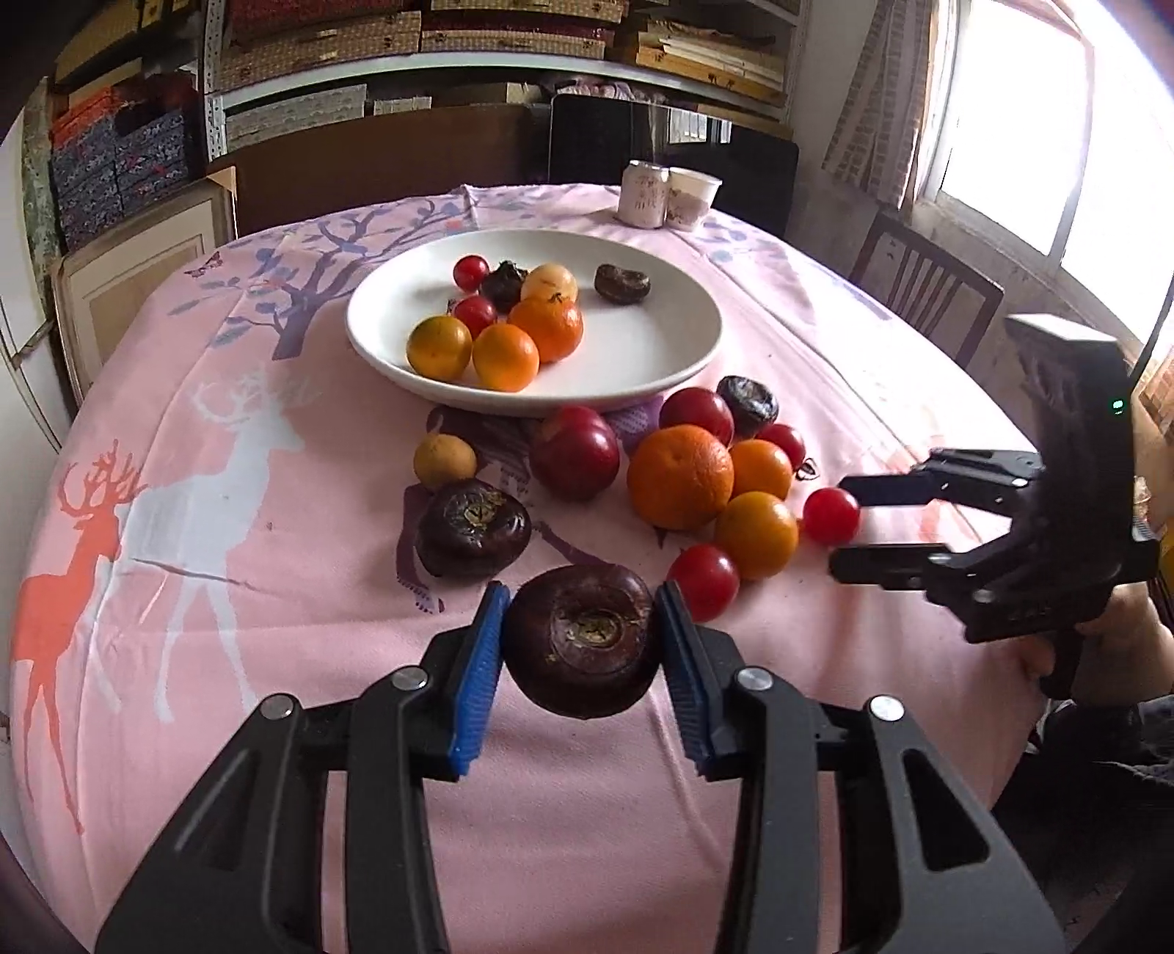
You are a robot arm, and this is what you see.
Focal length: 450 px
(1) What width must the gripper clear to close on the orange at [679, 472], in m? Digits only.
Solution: 0.046
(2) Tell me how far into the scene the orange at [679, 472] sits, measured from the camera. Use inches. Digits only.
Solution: 7.1
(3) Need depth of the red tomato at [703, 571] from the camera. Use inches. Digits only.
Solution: 6.4
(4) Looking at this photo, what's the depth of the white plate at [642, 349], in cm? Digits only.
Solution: 29.9
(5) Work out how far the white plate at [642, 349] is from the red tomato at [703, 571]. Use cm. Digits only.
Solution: 18.5
